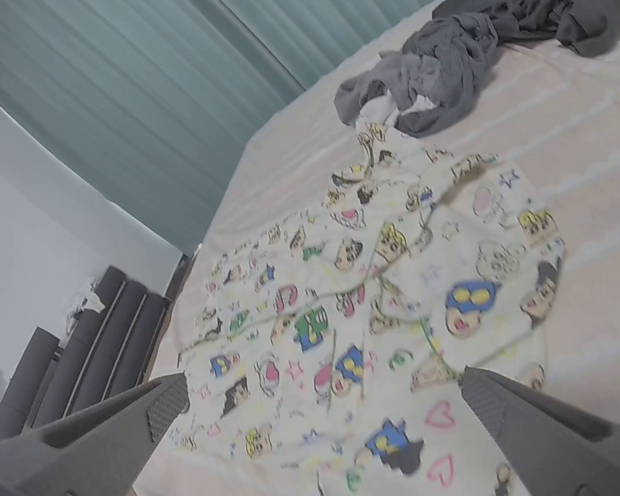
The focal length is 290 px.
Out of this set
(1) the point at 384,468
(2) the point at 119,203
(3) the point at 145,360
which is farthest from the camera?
(2) the point at 119,203

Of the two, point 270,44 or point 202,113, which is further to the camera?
point 202,113

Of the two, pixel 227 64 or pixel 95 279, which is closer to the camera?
pixel 227 64

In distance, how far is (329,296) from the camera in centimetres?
36.3

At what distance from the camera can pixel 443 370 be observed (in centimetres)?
20.7

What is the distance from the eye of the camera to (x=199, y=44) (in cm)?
130.6

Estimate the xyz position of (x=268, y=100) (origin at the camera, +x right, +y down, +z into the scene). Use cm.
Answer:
(-24.0, -83.0, 153.7)

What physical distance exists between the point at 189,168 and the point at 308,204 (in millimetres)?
1626

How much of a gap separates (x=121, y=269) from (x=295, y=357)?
6.955 ft

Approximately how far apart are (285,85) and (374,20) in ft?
1.93

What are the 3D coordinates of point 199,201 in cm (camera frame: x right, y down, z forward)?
(-81.7, -34.2, 208.1)

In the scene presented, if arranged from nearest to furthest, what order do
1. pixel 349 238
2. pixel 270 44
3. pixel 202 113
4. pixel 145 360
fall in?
pixel 349 238
pixel 270 44
pixel 202 113
pixel 145 360

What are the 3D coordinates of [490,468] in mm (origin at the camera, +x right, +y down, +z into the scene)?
(119, 149, 150)

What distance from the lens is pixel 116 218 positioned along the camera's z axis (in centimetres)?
204.3

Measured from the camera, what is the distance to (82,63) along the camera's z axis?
4.319ft

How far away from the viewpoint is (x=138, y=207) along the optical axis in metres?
2.10

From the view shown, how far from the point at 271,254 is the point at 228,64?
1.37 m

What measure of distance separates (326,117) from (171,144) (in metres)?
1.37

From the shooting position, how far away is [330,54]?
4.411 feet

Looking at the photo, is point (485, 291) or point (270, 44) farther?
point (270, 44)

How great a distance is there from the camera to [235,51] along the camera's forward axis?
1.34 metres

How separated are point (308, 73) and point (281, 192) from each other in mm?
1082

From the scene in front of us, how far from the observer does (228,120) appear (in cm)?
163.4
